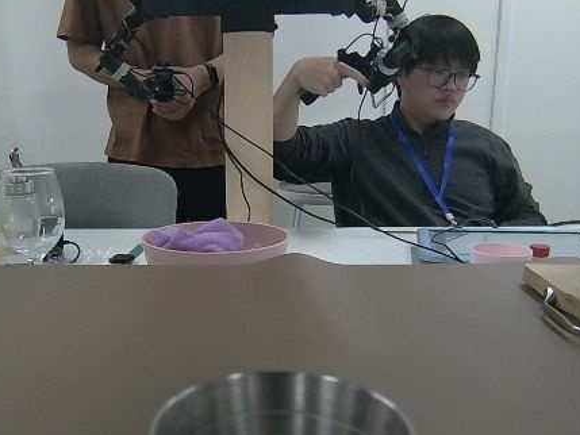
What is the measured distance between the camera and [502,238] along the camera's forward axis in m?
1.12

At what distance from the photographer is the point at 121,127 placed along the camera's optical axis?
1598 mm

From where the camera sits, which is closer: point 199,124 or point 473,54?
point 473,54

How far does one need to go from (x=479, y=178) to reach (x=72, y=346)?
1.28 metres

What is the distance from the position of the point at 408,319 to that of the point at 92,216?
40.03 inches

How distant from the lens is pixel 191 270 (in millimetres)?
635

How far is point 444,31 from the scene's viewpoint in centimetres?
145.6

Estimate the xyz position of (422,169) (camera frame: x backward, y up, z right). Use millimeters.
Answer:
(-1547, 114, 316)

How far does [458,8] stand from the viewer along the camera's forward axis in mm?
2472

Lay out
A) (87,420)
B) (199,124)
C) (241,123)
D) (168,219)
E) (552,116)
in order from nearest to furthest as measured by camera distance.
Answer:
(87,420)
(241,123)
(168,219)
(199,124)
(552,116)

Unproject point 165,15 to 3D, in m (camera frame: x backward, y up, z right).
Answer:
(-1.188, 0.379, -0.234)

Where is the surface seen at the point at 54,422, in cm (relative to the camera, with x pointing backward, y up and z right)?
(-33.4, -11.3, -13.0)

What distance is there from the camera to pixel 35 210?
712 millimetres

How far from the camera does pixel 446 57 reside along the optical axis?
145.5 cm

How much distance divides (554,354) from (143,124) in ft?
4.26

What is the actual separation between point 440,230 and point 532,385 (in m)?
0.80

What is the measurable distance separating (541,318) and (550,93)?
226.4cm

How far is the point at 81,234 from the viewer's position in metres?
1.27

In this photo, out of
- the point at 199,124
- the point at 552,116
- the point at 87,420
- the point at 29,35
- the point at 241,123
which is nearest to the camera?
the point at 87,420

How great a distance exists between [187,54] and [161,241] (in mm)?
885

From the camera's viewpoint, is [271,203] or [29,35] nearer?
[271,203]

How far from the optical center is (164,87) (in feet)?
4.77

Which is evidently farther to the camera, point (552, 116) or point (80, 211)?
point (552, 116)
